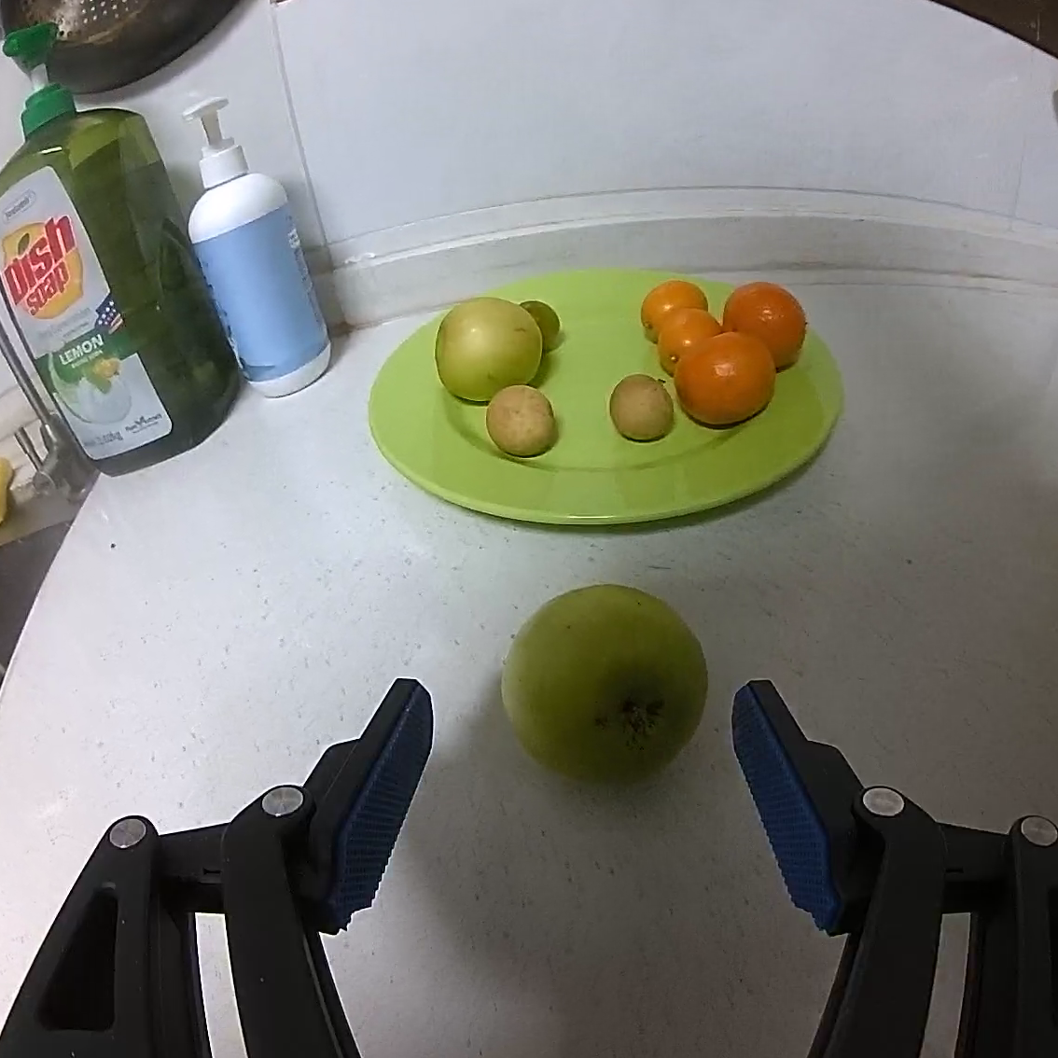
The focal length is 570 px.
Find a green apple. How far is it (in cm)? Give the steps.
Location: (606, 673)
Edge pixels: (512, 645), (698, 722)
Span in the image = sqrt((698 - 512)^2 + (722 - 645)^2) = 201 px
Actual span ≈ 4.7 cm
Depth = focal length * actual span / span in the image = 570 * 4.7 / 201 = 13.3 cm
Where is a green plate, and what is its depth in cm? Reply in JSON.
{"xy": [591, 475], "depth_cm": 21.4}
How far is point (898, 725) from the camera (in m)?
0.15
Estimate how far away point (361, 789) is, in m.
0.08
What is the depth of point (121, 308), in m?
0.21
